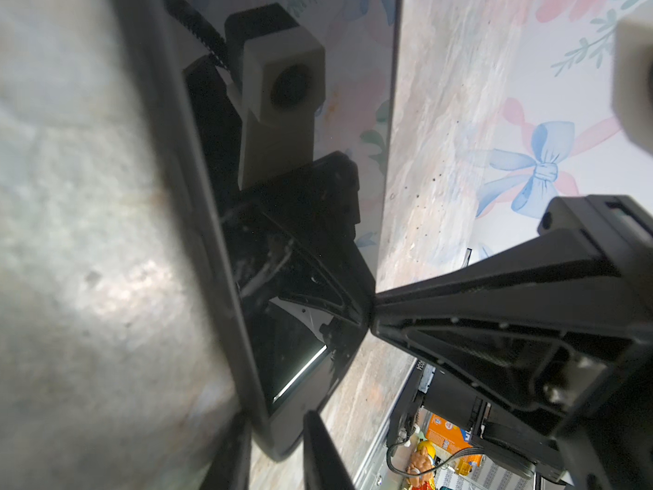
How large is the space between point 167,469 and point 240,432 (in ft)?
0.062

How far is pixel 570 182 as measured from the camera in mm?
556

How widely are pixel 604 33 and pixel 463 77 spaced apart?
40.4cm

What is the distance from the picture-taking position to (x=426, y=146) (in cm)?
19.5

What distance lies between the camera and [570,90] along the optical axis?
1.703ft

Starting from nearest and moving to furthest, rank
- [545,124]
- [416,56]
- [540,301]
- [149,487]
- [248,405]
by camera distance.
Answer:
[149,487] < [248,405] < [540,301] < [416,56] < [545,124]

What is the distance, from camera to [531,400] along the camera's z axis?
5.31 inches

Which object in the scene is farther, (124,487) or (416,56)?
(416,56)

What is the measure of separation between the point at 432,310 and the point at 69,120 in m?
0.125

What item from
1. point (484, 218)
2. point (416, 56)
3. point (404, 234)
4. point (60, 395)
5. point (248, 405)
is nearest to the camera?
point (60, 395)

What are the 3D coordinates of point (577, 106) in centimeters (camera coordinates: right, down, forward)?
(35.5, -18.6, 52.1)

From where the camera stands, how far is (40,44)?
0.033 meters

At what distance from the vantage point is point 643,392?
0.407 feet

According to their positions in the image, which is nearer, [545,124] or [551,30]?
[551,30]

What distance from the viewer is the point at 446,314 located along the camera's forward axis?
12.6 cm

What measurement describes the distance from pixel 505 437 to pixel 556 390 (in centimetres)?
29.0

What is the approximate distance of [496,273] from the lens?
132 mm

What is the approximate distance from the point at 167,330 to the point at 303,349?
0.051 m

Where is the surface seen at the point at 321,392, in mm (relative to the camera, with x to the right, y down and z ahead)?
(-3, 53, 120)

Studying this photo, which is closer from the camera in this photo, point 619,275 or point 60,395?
point 60,395

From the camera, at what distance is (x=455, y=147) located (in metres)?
0.269

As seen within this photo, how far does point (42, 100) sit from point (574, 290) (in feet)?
0.483

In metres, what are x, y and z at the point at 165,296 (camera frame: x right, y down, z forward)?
(-0.032, 0.010, 0.057)
